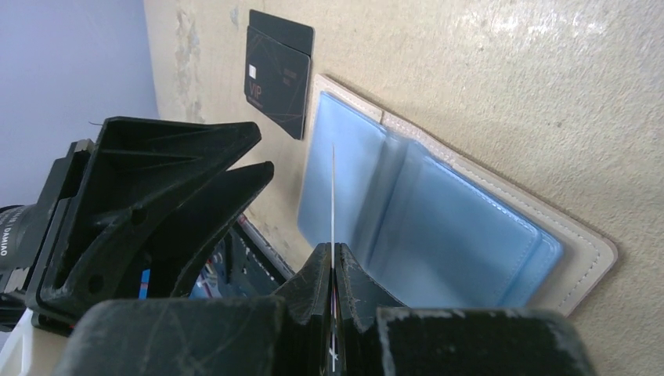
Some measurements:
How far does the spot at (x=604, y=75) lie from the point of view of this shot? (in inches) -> 3.7
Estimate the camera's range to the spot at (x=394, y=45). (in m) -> 0.151
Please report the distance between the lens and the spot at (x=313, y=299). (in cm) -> 8.1
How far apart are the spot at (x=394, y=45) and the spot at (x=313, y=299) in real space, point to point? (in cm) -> 11.8
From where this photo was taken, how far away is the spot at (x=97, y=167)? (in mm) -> 163
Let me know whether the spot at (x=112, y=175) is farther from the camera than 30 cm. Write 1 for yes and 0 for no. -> 0
